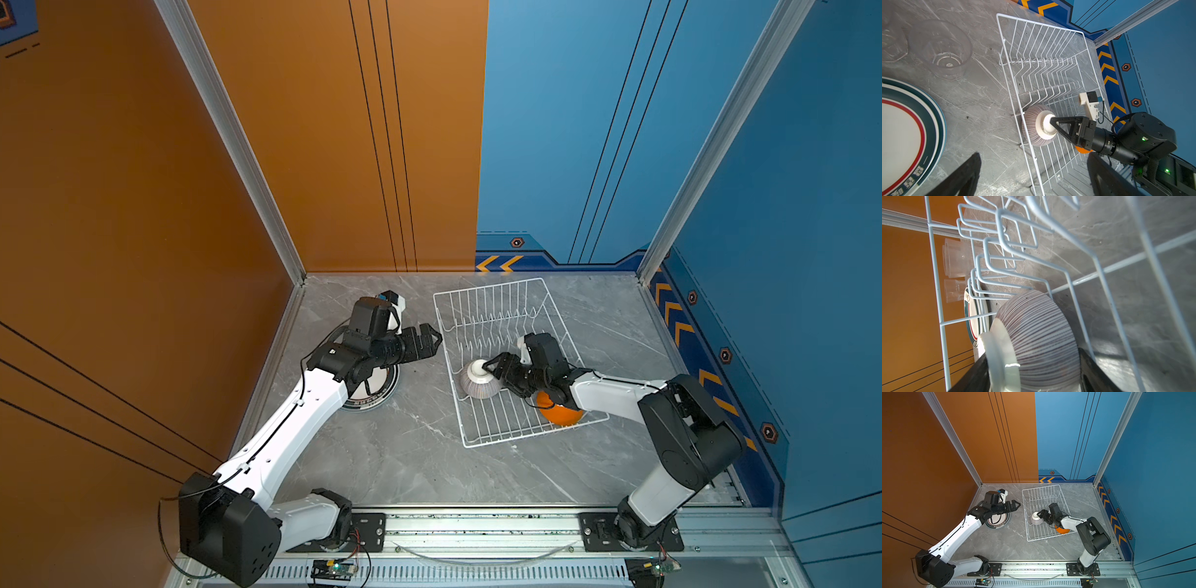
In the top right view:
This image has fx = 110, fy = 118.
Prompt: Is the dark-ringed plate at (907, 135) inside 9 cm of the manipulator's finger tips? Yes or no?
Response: no

